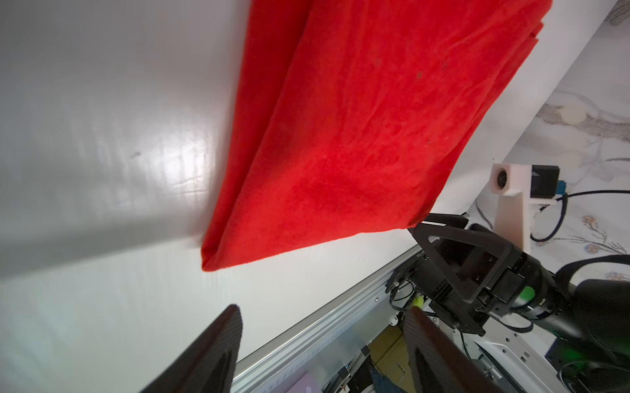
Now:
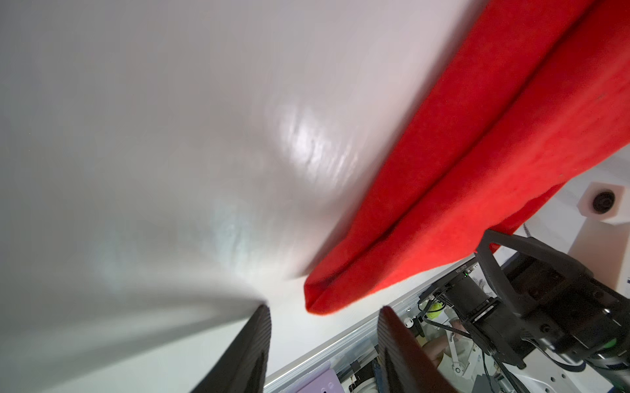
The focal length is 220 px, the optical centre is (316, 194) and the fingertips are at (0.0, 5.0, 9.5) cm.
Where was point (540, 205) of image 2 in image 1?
[444, 178]
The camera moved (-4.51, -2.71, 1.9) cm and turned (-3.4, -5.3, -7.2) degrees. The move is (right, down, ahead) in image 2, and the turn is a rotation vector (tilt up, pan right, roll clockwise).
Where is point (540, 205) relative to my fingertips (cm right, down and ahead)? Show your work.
In image 1: (444, 178)
Lens distortion: small
Corrected for the turn = (444, 178) rotated by (3.4, 5.3, 7.2) degrees = (475, 182)
Shift in x = 475 - 540 = -65 px
Pixels from centre = 475 - 316 = 159 px
Depth = (focal length · move right - pixels from centre · move ahead) / shift = (220 · (-4.51) - 159 · 1.9) / (-65) = (-992.2 - 302.1) / (-65) = -1294.3 / (-65) = 19.9 cm
Right of the camera = (x - centre x) · depth / focal length = (540 - 316) · 19.9 / 220 = 20.3 cm
Down from the camera = (y - centre y) · depth / focal length = (205 - 194) · 19.9 / 220 = 1.0 cm
Offset = (right, down, depth) - fingertips = (20.3, 1.0, 19.9) - (0.0, 5.0, 9.5) = (20.3, -4.0, 10.4) cm
Would closing now pinch that exact spot? no
